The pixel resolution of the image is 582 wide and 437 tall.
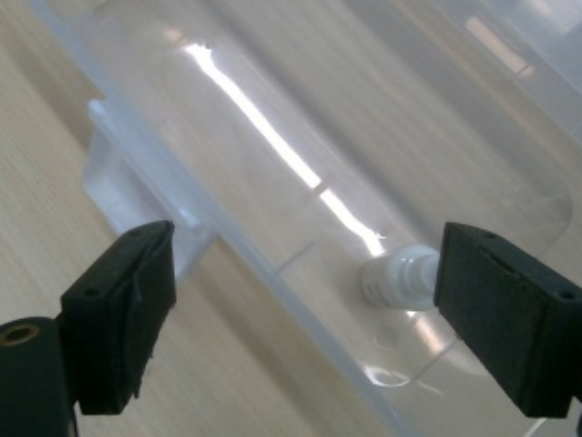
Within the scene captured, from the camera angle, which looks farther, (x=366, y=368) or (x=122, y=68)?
(x=122, y=68)

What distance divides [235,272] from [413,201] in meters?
0.12

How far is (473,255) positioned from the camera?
0.09 meters

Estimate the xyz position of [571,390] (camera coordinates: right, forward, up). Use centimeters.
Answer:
(5.0, 7.3, -3.0)

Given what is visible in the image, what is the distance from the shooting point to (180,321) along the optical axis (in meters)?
0.22

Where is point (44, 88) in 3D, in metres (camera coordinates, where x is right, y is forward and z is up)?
(-0.157, 0.242, 0.083)

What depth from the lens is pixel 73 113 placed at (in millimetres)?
240

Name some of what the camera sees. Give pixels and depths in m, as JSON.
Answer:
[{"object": "small white bottle", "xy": [399, 277], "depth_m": 0.177}]

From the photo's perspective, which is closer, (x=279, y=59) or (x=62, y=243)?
(x=62, y=243)

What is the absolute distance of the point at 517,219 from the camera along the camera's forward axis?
0.810 feet

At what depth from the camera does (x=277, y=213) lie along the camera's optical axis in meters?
0.24

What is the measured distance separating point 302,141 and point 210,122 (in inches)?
2.32

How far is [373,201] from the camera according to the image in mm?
243

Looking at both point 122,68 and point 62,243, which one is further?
point 122,68

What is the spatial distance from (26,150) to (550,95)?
33.4cm

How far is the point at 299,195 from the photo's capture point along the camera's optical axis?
0.24 m

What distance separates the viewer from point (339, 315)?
0.749 feet

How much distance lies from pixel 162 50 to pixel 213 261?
14.2 centimetres
